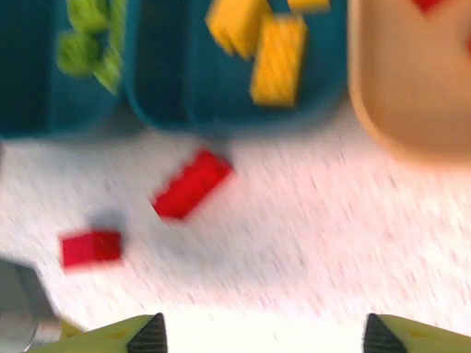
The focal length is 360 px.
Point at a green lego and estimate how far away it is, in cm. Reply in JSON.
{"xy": [87, 4], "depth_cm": 34.7}
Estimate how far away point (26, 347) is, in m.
0.108
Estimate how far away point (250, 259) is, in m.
0.283
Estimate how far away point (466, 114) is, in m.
0.237
